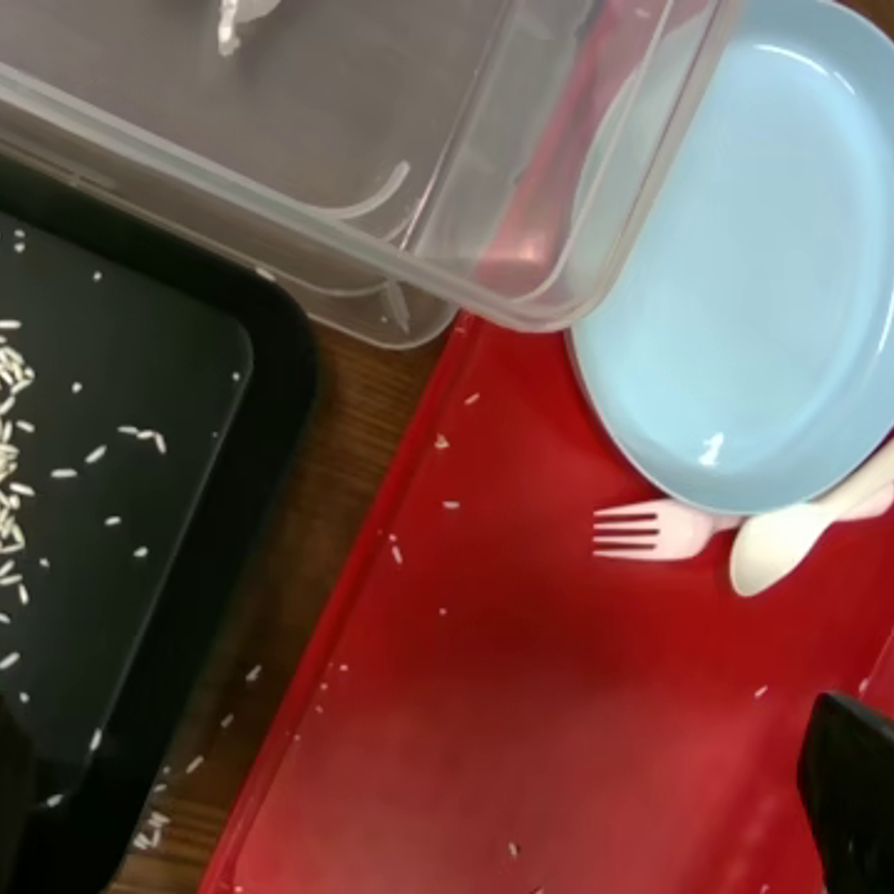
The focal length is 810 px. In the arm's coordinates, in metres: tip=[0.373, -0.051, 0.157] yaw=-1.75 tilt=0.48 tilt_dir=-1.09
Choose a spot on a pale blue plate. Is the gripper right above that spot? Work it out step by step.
Pale blue plate: at (788, 274)
Where the gripper would land: (204, 470)
Error right in the image ≈ 0.228 m
Error up in the image ≈ 0.066 m
Image right, in the arm's axes = (cos(yaw), sin(yaw)) = (cos(-1.75), sin(-1.75)) = (-0.178, -0.984)
Image up, in the arm's axes = (-sin(yaw), cos(yaw)) = (0.984, -0.178)
Move = error right × image right + error up × image up = 0.228 × (-0.178, -0.984) + 0.066 × (0.984, -0.178) = (0.024, -0.236) m
New position = tip + move = (0.373, -0.051) + (0.024, -0.236) = (0.397, -0.287) m
Distance to move = √(0.024² + (-0.236)²) = 0.237 m
Lined up (within 0.02 m)? 0.237 ≥ 0.02, so no
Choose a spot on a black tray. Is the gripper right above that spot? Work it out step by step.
Black tray: at (170, 425)
Where the gripper would land: (204, 470)
Error right in the image ≈ -0.010 m
Error up in the image ≈ 0.014 m
Image right, in the arm's axes = (cos(yaw), sin(yaw)) = (cos(-1.75), sin(-1.75)) = (-0.178, -0.984)
Image up, in the arm's axes = (-sin(yaw), cos(yaw)) = (0.984, -0.178)
Move = error right × image right + error up × image up = -0.010 × (-0.178, -0.984) + 0.014 × (0.984, -0.178) = (0.016, 0.007) m
New position = tip + move = (0.373, -0.051) + (0.016, 0.007) = (0.389, -0.044) m
Distance to move = √(0.016² + 0.007²) = 0.017 m
Lined up (within 0.02 m)? 0.017 < 0.02, so yes
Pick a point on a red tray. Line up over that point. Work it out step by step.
Red tray: at (617, 721)
Where the gripper would land: (204, 470)
Error right in the image ≈ 0.162 m
Error up in the image ≈ -0.116 m
Image right, in the arm's axes = (cos(yaw), sin(yaw)) = (cos(-1.75), sin(-1.75)) = (-0.178, -0.984)
Image up, in the arm's axes = (-sin(yaw), cos(yaw)) = (0.984, -0.178)
Move = error right × image right + error up × image up = 0.162 × (-0.178, -0.984) + (-0.116) × (0.984, -0.178) = (-0.143, -0.139) m
New position = tip + move = (0.373, -0.051) + (-0.143, -0.139) = (0.230, -0.190) m
Distance to move = √((-0.143)² + (-0.139)²) = 0.199 m
Lined up to begin with (within 0.02 m)? 0.199 ≥ 0.02, so no
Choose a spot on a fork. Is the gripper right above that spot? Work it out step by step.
Fork: at (644, 527)
Where the gripper would land: (204, 470)
Error right in the image ≈ 0.164 m
Error up in the image ≈ -0.032 m
Image right, in the arm's axes = (cos(yaw), sin(yaw)) = (cos(-1.75), sin(-1.75)) = (-0.178, -0.984)
Image up, in the arm's axes = (-sin(yaw), cos(yaw)) = (0.984, -0.178)
Move = error right × image right + error up × image up = 0.164 × (-0.178, -0.984) + (-0.032) × (0.984, -0.178) = (-0.061, -0.156) m
New position = tip + move = (0.373, -0.051) + (-0.061, -0.156) = (0.312, -0.207) m
Distance to move = √((-0.061)² + (-0.156)²) = 0.168 m
Lined up (within 0.02 m)? 0.168 ≥ 0.02, so no
